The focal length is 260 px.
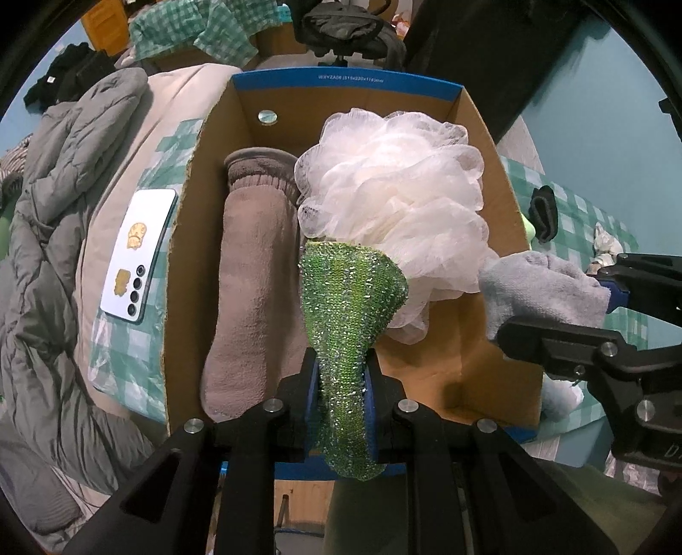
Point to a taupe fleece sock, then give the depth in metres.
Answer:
(247,278), 0.158 metres

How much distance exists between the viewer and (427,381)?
0.744 feet

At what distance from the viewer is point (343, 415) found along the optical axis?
9.1cm

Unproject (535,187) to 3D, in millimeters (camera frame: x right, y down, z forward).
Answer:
(296, -151, 294)

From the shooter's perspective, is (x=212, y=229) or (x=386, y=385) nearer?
(x=386, y=385)

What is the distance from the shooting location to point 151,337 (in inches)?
8.59

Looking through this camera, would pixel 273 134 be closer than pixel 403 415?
No

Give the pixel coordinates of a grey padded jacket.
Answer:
(64, 179)

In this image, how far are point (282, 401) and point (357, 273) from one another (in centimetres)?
6.0

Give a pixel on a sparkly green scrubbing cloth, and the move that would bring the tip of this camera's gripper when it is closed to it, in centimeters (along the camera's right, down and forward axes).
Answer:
(350,299), offset (0.5, -3.0, -2.1)

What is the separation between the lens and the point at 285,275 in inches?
7.17

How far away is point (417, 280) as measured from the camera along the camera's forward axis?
143 millimetres

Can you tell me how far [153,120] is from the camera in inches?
22.72

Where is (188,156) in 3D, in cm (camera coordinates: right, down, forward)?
(-19.4, -16.8, 26.7)

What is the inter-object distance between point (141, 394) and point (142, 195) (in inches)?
9.31

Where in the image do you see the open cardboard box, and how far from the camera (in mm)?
(345, 79), 186 mm

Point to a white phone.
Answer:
[137, 256]

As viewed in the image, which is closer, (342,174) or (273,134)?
(342,174)

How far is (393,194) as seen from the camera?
0.142m

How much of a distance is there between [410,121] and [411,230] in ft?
0.291

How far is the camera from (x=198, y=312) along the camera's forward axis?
0.152m

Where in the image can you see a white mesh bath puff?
[397, 192]

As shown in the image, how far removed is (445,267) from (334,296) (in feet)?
0.222
